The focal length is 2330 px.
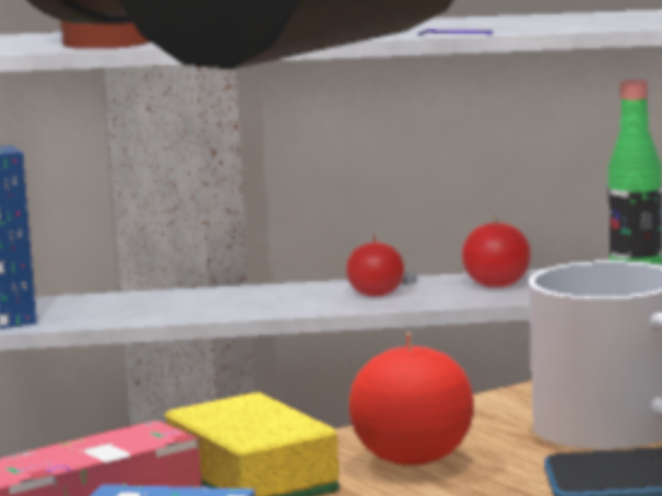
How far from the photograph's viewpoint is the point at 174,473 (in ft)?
4.269

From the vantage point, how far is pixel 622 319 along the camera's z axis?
1.347 m

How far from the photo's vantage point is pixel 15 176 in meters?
2.498

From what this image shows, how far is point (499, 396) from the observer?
148.0 cm
